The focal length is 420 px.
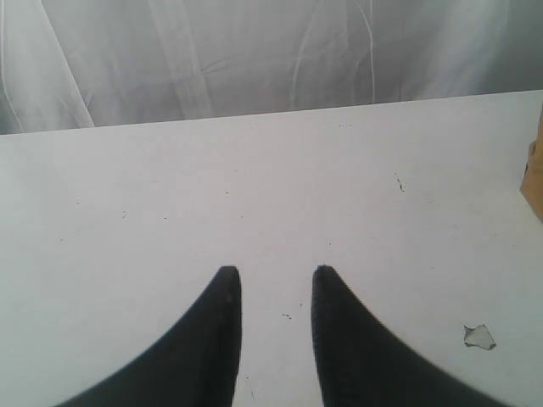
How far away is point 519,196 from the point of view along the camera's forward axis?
0.45m

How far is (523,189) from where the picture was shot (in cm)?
44.6

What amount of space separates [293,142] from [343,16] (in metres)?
0.26

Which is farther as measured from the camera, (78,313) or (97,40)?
(97,40)

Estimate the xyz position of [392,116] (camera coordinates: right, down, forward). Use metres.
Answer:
(0.194, -0.108, 0.664)

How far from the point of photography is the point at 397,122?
642 mm

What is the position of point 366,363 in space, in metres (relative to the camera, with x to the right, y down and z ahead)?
(0.016, 0.030, 0.071)

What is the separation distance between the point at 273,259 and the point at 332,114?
37.2 centimetres

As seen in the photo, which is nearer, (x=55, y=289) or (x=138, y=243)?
(x=55, y=289)

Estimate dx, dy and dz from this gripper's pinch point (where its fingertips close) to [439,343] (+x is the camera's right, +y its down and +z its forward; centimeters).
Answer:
(12.0, 8.3, 18.4)

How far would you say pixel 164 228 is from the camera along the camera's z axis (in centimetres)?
47.4

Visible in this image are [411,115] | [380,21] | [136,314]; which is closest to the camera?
[136,314]

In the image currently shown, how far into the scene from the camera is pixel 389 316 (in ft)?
1.08

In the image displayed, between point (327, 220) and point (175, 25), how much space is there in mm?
495

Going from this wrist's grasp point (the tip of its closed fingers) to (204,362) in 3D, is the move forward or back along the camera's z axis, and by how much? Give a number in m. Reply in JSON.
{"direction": "back", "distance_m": 0.048}

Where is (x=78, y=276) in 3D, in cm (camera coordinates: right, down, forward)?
(-19.0, 9.1, 41.7)

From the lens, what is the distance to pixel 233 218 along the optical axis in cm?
47.6

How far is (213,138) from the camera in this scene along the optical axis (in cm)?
68.3

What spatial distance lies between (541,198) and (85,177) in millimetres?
574

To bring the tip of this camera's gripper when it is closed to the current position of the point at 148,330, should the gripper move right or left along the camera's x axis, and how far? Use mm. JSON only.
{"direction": "left", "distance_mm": 101}

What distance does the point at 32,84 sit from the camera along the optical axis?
32.49 inches

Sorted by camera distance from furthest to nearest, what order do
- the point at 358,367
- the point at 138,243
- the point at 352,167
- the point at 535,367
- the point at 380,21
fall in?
the point at 380,21 > the point at 352,167 > the point at 138,243 > the point at 535,367 > the point at 358,367

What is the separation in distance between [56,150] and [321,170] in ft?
1.54

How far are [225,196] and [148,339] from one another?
0.711 feet

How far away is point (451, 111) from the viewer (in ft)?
2.14

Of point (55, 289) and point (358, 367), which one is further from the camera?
point (55, 289)

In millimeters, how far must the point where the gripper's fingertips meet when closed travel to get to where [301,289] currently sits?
255
